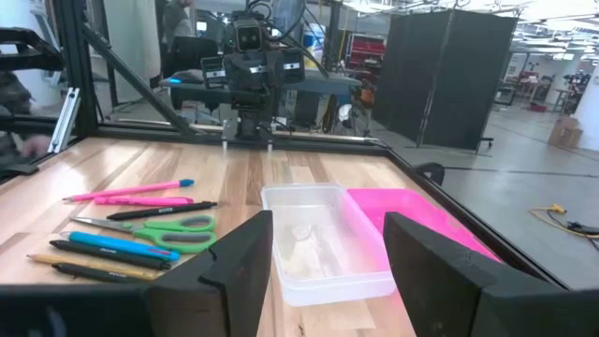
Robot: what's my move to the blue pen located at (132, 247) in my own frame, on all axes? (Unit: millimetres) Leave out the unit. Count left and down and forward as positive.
[201, 145, 193]

